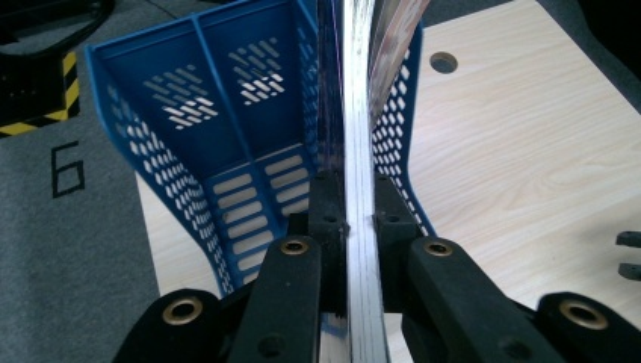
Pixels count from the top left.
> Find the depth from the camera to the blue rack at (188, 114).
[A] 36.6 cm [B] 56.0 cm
[A]
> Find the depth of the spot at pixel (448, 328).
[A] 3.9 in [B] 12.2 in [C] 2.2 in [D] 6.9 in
[C]
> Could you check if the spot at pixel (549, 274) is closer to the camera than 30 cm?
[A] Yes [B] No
[B]
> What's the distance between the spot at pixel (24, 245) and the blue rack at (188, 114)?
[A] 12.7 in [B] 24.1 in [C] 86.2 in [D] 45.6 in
[D]
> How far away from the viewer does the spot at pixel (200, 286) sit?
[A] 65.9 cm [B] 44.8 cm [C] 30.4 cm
[B]
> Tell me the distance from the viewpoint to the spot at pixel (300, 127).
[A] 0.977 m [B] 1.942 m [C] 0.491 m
[C]
